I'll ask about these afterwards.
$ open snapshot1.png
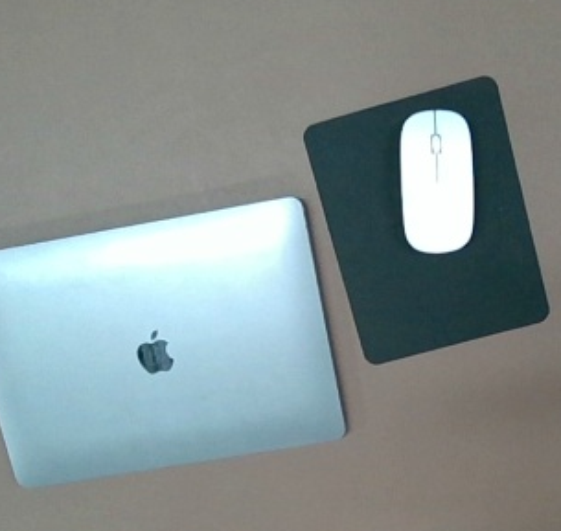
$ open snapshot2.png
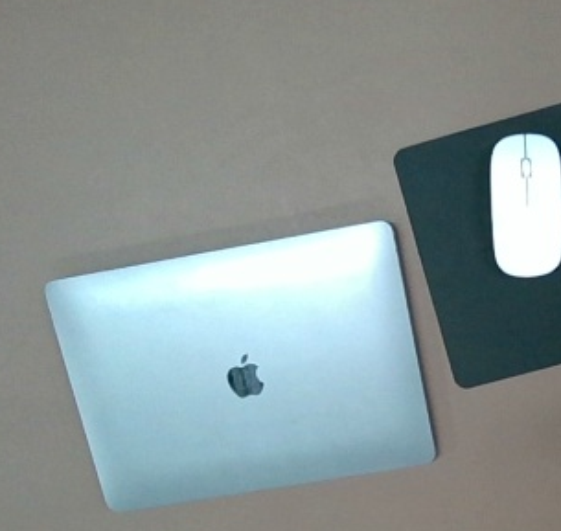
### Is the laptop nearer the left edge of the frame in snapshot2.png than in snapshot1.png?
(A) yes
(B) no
(B)

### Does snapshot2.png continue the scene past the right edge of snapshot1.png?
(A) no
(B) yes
(A)

